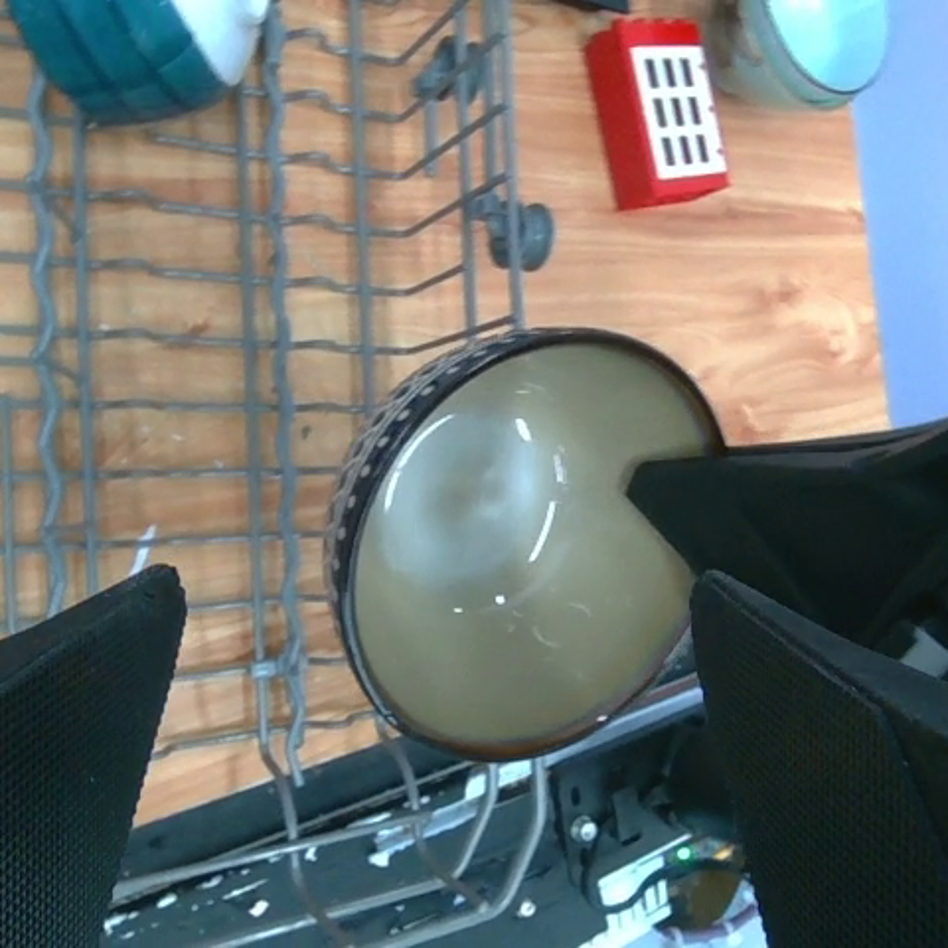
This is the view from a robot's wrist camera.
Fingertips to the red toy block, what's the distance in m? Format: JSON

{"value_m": 0.426}

